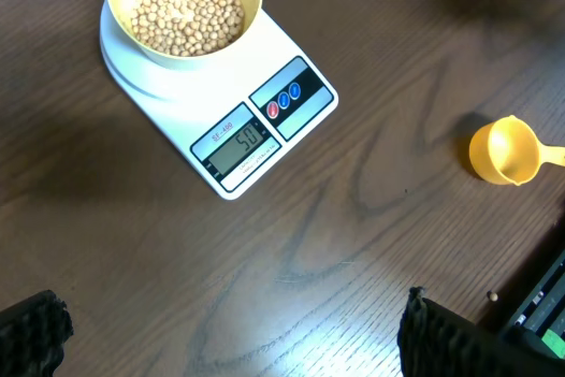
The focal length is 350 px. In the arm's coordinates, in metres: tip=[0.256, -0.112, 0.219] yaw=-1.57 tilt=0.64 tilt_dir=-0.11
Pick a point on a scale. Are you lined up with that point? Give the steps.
Scale: pixel (235, 109)
Where the gripper would land if lowered vertically: (215, 275)
Error right in the image ≈ 0.015 m
Error up in the image ≈ 0.151 m
Image right, in the arm's axes = (cos(yaw), sin(yaw)) = (cos(-1.57), sin(-1.57)) = (0.001, -1.000)
Image up, in the arm's axes = (-sin(yaw), cos(yaw)) = (1.000, 0.001)
Move = error right * image right + error up * image up = 0.015 * (0.001, -1.000) + 0.151 * (1.000, 0.001) = (0.151, -0.015) m
Goal = tip + move = (0.256, -0.112) + (0.151, -0.015) = (0.407, -0.127) m
Distance to move = sqrt(0.151^2 + (-0.015)^2) = 0.152 m
Lined up (within 0.02 m)? 0.152 >= 0.02, so no
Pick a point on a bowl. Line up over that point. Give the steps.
Bowl: pixel (168, 60)
Where the gripper would land if lowered vertically: (215, 275)
Error right in the image ≈ -0.042 m
Error up in the image ≈ 0.166 m
Image right, in the arm's axes = (cos(yaw), sin(yaw)) = (cos(-1.57), sin(-1.57)) = (0.001, -1.000)
Image up, in the arm's axes = (-sin(yaw), cos(yaw)) = (1.000, 0.001)
Move = error right * image right + error up * image up = -0.042 * (0.001, -1.000) + 0.166 * (1.000, 0.001) = (0.166, 0.042) m
Goal = tip + move = (0.256, -0.112) + (0.166, 0.042) = (0.422, -0.070) m
Distance to move = sqrt(0.166^2 + 0.042^2) = 0.171 m
Lined up before moving (within 0.02 m)? 0.171 >= 0.02, so no
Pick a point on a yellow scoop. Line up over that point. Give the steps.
Yellow scoop: pixel (509, 154)
Where the gripper would land if lowered vertically: (215, 275)
Error right in the image ≈ 0.296 m
Error up in the image ≈ 0.122 m
Image right, in the arm's axes = (cos(yaw), sin(yaw)) = (cos(-1.57), sin(-1.57)) = (0.001, -1.000)
Image up, in the arm's axes = (-sin(yaw), cos(yaw)) = (1.000, 0.001)
Move = error right * image right + error up * image up = 0.296 * (0.001, -1.000) + 0.122 * (1.000, 0.001) = (0.122, -0.296) m
Goal = tip + move = (0.256, -0.112) + (0.122, -0.296) = (0.378, -0.408) m
Distance to move = sqrt(0.122^2 + (-0.296)^2) = 0.320 m
Lined up before moving (within 0.02 m)? 0.320 >= 0.02, so no
